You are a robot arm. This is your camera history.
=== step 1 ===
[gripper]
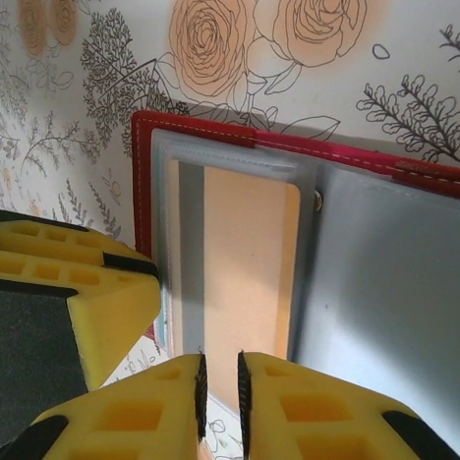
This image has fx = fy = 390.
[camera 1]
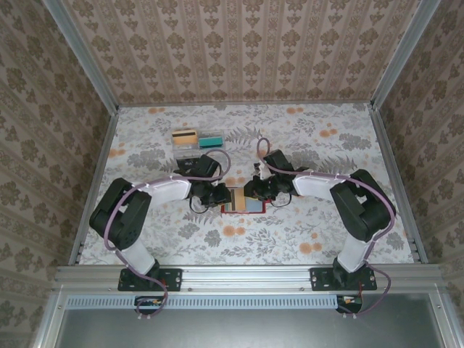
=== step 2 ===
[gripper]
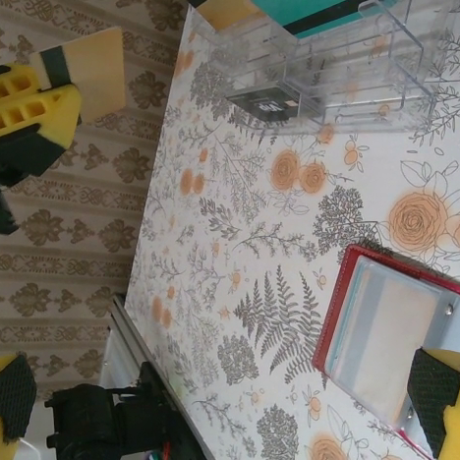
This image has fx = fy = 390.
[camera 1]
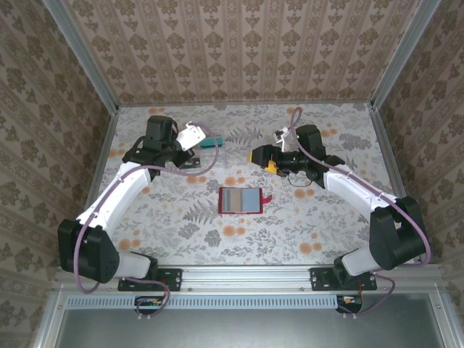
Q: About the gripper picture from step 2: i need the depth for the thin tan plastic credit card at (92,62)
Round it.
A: about 9 in
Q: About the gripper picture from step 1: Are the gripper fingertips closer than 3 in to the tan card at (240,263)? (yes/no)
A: yes
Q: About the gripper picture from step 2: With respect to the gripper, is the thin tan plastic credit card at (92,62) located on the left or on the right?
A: left
